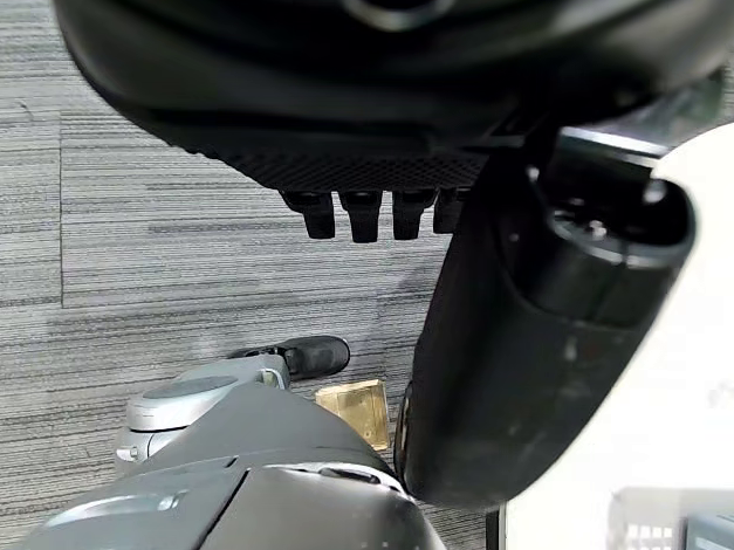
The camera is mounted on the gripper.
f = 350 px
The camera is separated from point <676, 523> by 25.0 cm.
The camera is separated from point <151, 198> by 60.3 cm.
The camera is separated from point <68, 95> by 61.3 cm.
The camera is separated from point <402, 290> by 63.2 cm.
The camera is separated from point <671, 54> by 4.2 cm.
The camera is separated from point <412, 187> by 8.5 cm.
